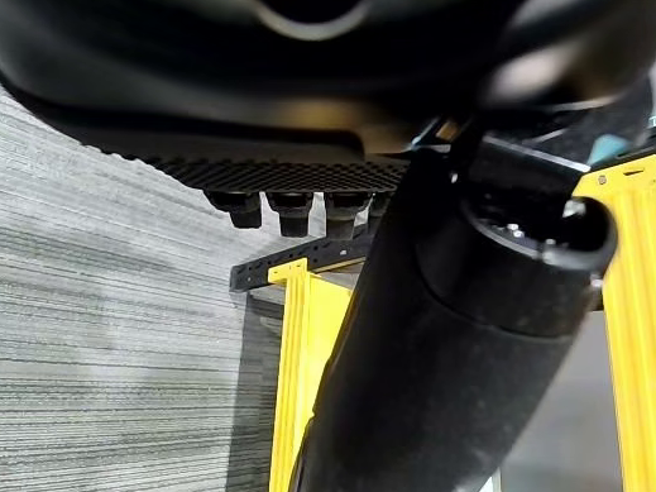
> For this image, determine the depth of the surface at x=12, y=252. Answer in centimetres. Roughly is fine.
Around 49 cm.
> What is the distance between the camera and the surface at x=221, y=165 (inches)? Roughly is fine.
Around 3 in.
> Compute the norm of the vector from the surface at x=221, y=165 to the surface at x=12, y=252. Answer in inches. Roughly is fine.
Around 22 in.
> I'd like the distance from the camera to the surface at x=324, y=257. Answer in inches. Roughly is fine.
Around 22 in.
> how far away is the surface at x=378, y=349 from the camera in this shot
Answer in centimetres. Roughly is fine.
Around 7 cm.
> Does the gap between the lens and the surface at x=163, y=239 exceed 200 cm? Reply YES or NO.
NO.
